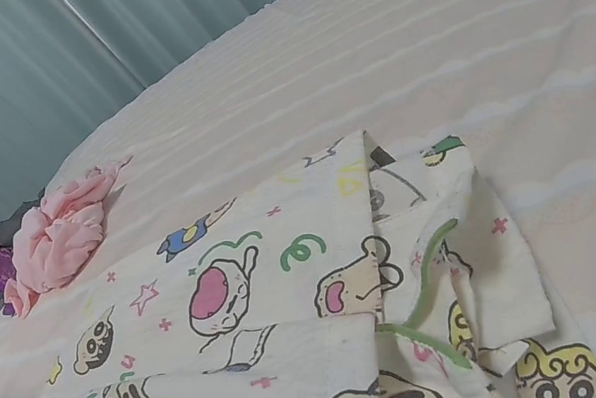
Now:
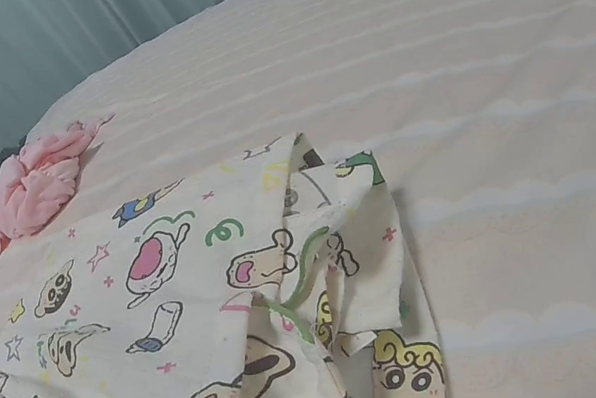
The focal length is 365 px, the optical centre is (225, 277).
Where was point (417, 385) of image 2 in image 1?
[578, 397]
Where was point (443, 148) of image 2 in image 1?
[516, 128]
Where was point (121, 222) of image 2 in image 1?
[168, 256]
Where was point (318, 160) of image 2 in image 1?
[388, 158]
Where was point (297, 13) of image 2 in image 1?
[306, 29]
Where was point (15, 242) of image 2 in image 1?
[45, 296]
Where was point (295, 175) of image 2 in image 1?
[374, 174]
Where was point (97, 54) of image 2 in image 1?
[104, 104]
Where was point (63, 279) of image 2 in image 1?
[103, 327]
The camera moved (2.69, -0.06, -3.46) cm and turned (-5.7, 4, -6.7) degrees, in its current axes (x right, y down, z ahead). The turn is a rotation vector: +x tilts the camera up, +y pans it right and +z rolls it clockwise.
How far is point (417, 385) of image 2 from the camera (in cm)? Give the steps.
Same point in image 1: (578, 397)
Lens distortion: too large to triangulate
Estimated depth ≈ 13.3 cm
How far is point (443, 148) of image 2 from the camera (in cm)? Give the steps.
Same point in image 1: (516, 128)
Lens distortion: too large to triangulate
Estimated depth ≈ 20.3 cm
